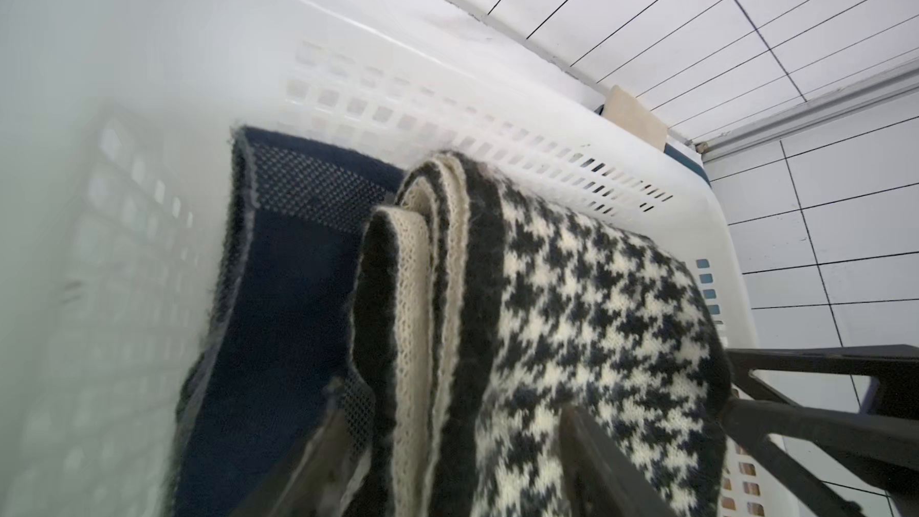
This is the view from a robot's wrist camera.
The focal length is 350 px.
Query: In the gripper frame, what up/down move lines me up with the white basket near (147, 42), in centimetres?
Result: 8.7 cm up.
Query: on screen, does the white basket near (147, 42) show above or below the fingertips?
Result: Above.
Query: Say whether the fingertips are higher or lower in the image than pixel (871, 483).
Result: Higher.
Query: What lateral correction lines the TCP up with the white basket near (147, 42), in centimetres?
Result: 6.4 cm to the left.
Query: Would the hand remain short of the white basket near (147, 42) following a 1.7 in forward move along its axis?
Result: no
